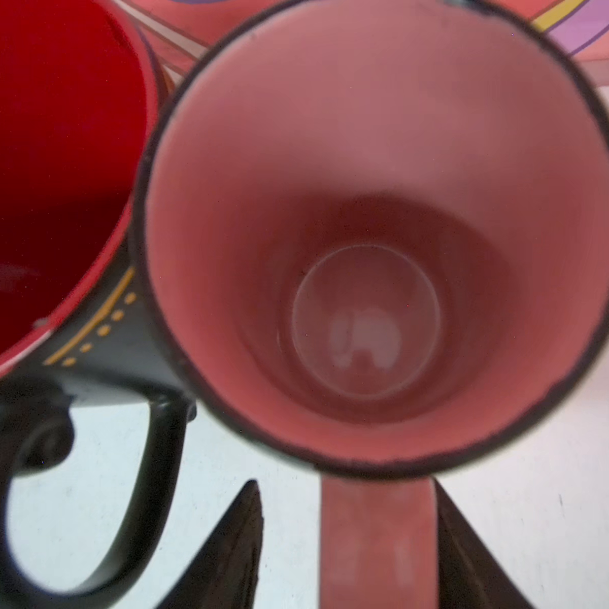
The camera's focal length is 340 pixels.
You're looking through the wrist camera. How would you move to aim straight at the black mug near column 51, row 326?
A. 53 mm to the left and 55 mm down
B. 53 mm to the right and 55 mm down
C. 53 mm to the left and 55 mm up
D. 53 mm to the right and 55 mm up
C.
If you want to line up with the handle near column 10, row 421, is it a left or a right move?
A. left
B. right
A.
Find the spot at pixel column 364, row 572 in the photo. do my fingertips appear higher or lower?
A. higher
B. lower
A.
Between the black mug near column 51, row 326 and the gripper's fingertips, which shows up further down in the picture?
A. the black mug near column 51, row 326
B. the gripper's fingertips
B.
